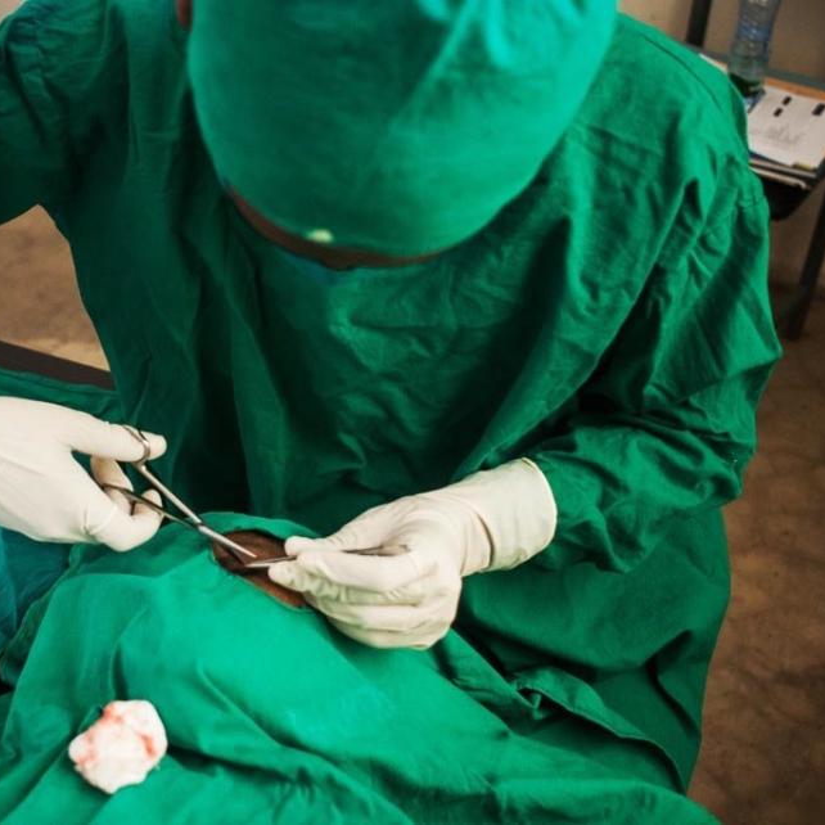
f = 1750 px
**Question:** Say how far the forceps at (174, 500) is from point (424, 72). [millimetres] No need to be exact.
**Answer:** 385

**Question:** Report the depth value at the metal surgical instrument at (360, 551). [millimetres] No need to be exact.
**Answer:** 1113

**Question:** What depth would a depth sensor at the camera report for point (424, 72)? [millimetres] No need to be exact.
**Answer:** 854

